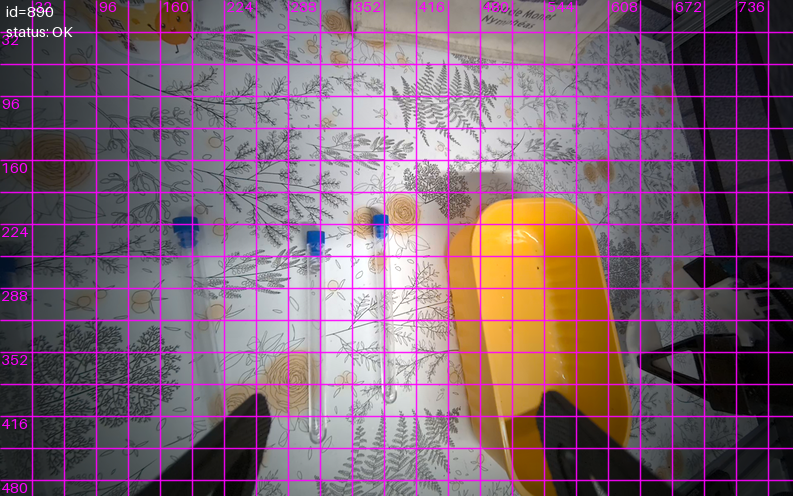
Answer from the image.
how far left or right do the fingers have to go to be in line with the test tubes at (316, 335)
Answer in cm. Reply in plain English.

About 7.1 centimeters to the left, I think.

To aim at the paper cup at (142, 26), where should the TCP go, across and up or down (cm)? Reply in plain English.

Move 18.1 centimeters to the left and 12.9 centimeters up to align with the paper cup at (142, 26).

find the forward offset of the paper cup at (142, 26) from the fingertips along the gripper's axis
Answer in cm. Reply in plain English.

Close to 17.7 centimeters.

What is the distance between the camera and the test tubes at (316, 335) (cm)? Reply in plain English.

The test tubes at (316, 335) sit about 23.5 centimeters away.

